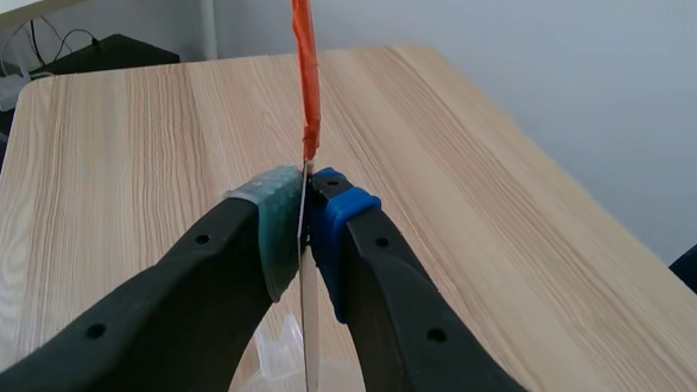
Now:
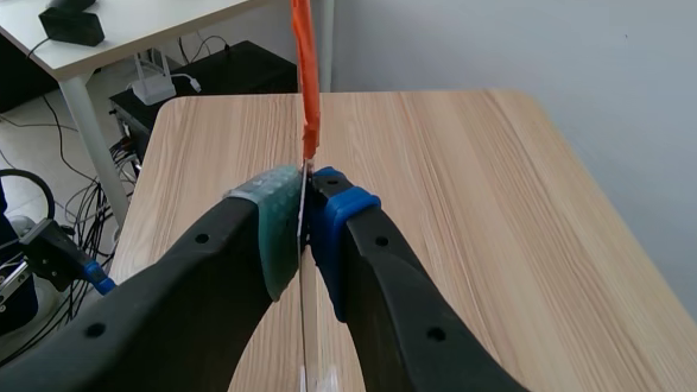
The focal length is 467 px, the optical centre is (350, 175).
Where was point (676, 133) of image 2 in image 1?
[557, 78]
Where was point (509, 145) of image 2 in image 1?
[419, 93]
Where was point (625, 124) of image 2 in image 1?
[512, 75]
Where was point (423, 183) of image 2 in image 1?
[341, 135]
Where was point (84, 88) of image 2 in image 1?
out of view
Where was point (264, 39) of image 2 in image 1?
[136, 31]
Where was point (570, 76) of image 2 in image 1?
[458, 35]
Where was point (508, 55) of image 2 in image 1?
[398, 20]
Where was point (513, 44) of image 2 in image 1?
[401, 9]
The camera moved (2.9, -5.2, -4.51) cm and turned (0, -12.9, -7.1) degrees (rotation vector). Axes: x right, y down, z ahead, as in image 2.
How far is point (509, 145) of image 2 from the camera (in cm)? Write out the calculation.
Same point in image 1: (419, 93)
Lens distortion: small
With the camera's turn undone = (419, 93) rotated by (0, 12.9, 7.1) degrees = (542, 104)
Parallax in y = 104 − 145 = -41 px
Pixels from centre = 104 − 175 = -71 px
Depth = (focal length × move down − pixels from centre × move ahead) ÷ parallax = (467 × (-5.2) − (-71) × (-4.51)) ÷ (-41) = (-2428.4 − 320.21) ÷ (-41) = -2748.61 ÷ (-41) = 67.0 cm
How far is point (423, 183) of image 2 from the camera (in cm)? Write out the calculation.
Same point in image 1: (341, 135)
Lens distortion: small
With the camera's turn undone = (341, 135) rotated by (0, 12.9, 7.1) degrees = (452, 140)
Parallax in y = 140 − 183 = -43 px
Pixels from centre = 140 − 175 = -35 px
Depth = (focal length × move down − pixels from centre × move ahead) ÷ parallax = (467 × (-5.2) − (-35) × (-4.51)) ÷ (-43) = (-2428.4 − 157.85) ÷ (-43) = -2586.25 ÷ (-43) = 60.1 cm
